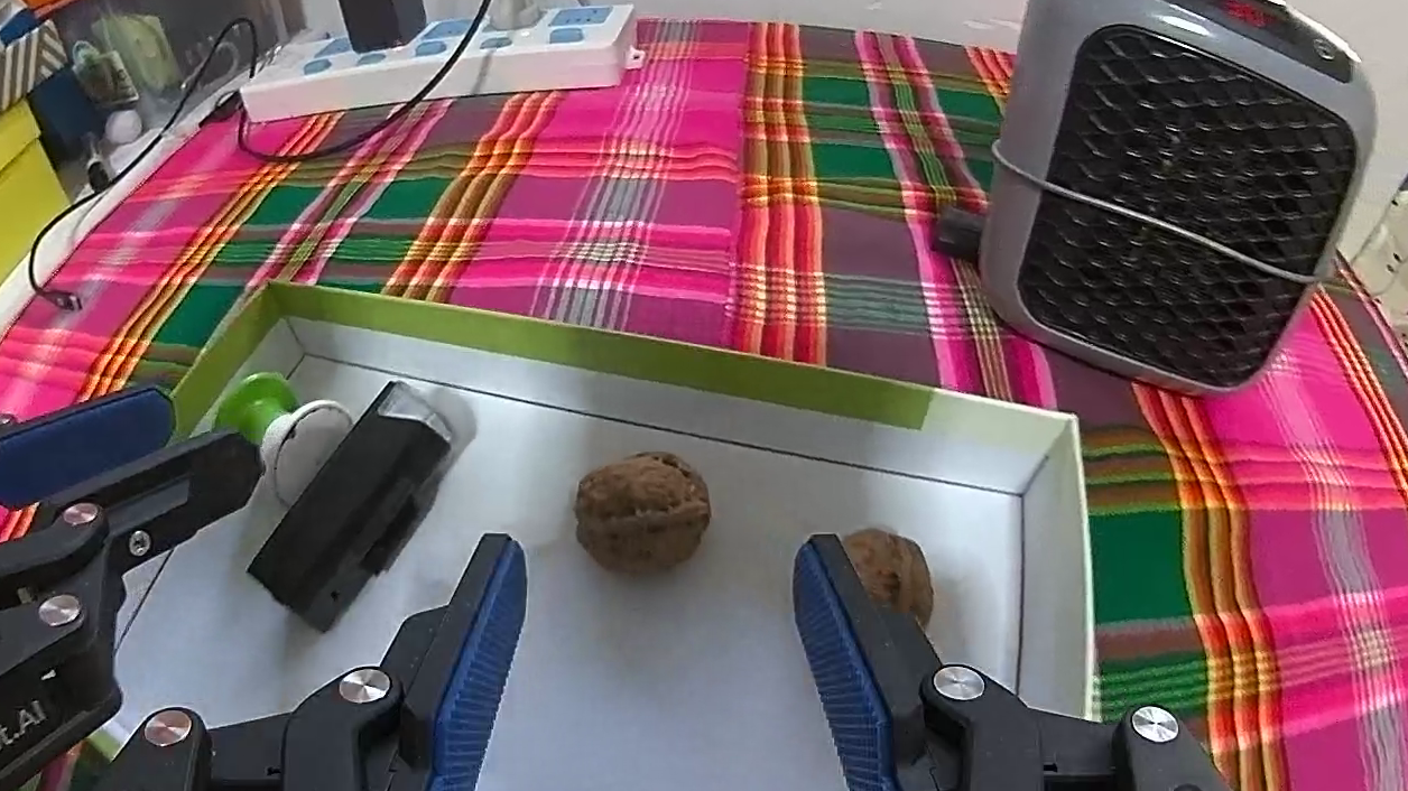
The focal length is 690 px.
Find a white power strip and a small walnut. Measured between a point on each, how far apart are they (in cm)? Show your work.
White power strip: pixel (312, 74), depth ≈ 35.6 cm
Small walnut: pixel (642, 509), depth ≈ 14.9 cm
Difference in the image plane ≈ 29.8 cm
Depth difference = 35.6 − 14.9 = 20.7 cm
Straight-line distance = √(difference in the image plane² + depth difference²) = √(29.8² + 20.7²) = 36.3 cm
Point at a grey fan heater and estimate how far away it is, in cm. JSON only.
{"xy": [1184, 130], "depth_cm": 13.0}
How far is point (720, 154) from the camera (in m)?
0.294
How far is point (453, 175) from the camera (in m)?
0.298
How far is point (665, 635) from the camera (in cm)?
15.3
